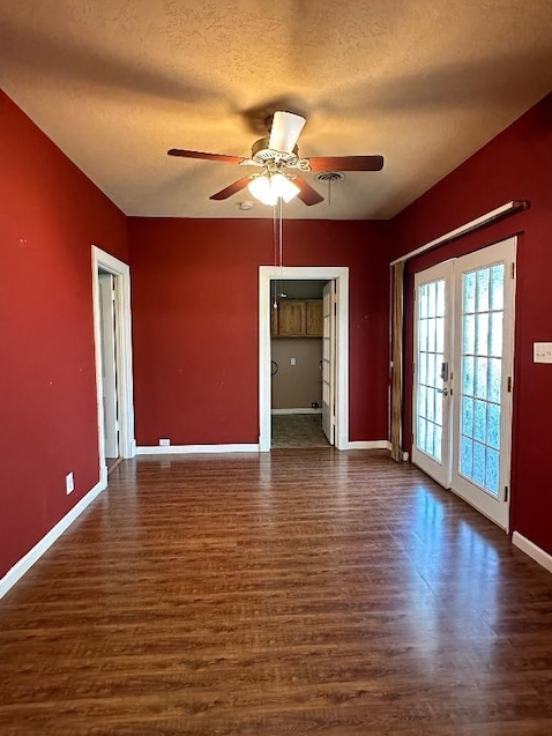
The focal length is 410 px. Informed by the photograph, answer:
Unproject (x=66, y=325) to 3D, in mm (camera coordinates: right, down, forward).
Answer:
(-1548, -316, 2988)

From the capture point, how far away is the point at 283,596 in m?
2.19

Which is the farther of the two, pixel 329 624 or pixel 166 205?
pixel 166 205

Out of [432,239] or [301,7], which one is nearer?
[301,7]

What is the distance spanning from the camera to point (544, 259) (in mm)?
2441

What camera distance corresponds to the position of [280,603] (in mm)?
2127

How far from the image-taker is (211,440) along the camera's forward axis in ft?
16.0

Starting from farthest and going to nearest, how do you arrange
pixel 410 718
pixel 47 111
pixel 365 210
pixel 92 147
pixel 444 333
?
pixel 365 210 → pixel 444 333 → pixel 92 147 → pixel 47 111 → pixel 410 718

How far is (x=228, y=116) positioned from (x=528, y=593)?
3216mm

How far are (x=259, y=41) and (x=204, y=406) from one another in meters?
3.63

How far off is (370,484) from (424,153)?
281 centimetres

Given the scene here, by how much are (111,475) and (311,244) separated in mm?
3322

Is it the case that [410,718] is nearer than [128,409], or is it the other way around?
[410,718]

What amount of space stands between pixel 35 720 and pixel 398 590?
1702mm

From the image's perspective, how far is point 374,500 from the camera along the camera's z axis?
11.3 feet

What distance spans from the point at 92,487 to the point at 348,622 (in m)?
2.47

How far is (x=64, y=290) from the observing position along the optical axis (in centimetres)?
295

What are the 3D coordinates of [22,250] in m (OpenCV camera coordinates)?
(-1.51, -0.70, 2.39)

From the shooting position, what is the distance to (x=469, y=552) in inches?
103

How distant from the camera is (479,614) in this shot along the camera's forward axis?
2.06m

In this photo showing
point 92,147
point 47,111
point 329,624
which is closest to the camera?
point 329,624

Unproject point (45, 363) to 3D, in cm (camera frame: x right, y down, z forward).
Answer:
(-153, -3, 269)

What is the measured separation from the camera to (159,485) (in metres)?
3.82
